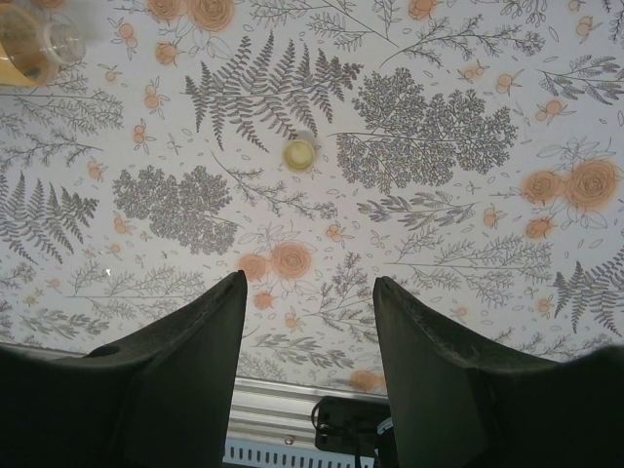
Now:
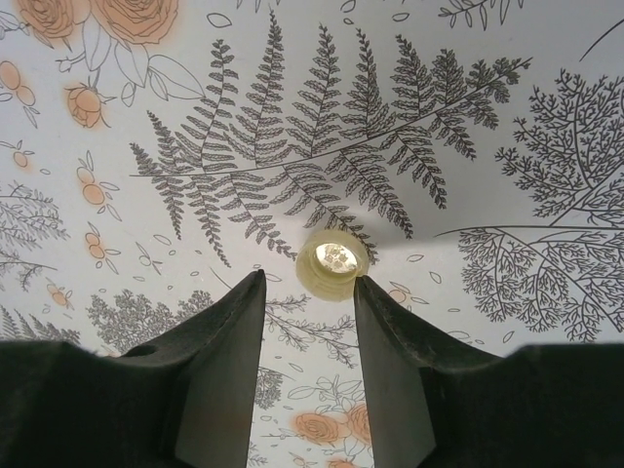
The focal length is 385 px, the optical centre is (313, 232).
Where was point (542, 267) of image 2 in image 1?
[369, 154]
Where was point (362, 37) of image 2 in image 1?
[305, 46]
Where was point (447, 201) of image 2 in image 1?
[332, 119]
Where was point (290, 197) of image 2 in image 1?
[263, 112]
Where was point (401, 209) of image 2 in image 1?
[313, 122]
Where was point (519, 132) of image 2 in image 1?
[359, 92]
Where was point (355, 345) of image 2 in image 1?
[283, 200]
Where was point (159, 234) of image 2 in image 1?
[185, 128]
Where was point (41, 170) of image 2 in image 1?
[122, 84]
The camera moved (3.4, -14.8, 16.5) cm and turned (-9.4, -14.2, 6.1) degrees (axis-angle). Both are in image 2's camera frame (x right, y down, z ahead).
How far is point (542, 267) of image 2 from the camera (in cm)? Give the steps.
Match in image 1: (369, 154)
Lens distortion: small
Without the rotation = (369, 154) rotated by (9.4, 14.2, -6.1) degrees = (464, 65)
Disparity in y = 65 - 267 = -202 px
Pixels from centre = 65 - 232 = -167 px
Depth = (focal length * move down - pixels from centre * move ahead) / disparity = (385 * (-14.8) - (-167) * 16.5) / (-202) = (-5698 - (-2755.5)) / (-202) = -2942.5 / (-202) = 14.6 cm
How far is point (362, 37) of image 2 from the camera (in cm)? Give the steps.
Match in image 1: (305, 46)
Lens distortion: small
Without the rotation = (305, 46) rotated by (9.4, 14.2, -6.1) degrees = (380, -48)
Disparity in y = -48 - 37 = -85 px
Pixels from centre = -48 - 232 = -280 px
Depth = (focal length * move down - pixels from centre * move ahead) / disparity = (385 * (-14.8) - (-280) * 16.5) / (-85) = (-5698 - (-4620)) / (-85) = -1078 / (-85) = 12.7 cm
